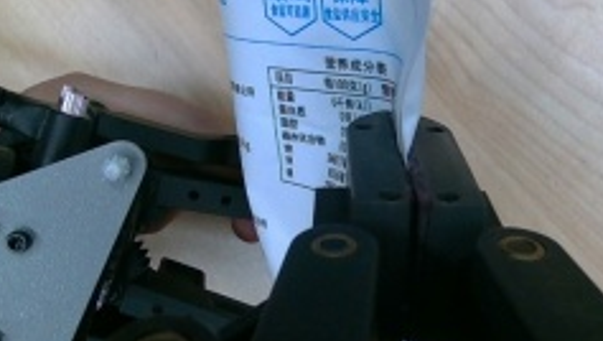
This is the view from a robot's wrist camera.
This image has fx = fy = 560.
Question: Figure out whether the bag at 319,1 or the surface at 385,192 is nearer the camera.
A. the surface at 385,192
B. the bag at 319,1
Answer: A

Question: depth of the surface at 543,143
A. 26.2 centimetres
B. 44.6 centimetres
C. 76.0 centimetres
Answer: A

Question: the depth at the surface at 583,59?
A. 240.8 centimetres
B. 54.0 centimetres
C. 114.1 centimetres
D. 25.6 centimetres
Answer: D

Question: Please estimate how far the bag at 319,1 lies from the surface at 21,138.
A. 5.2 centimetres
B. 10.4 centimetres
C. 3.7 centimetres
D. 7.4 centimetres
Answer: B

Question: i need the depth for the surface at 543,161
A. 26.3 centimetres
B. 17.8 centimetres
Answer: A

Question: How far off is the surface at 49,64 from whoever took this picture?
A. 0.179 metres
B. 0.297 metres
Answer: B

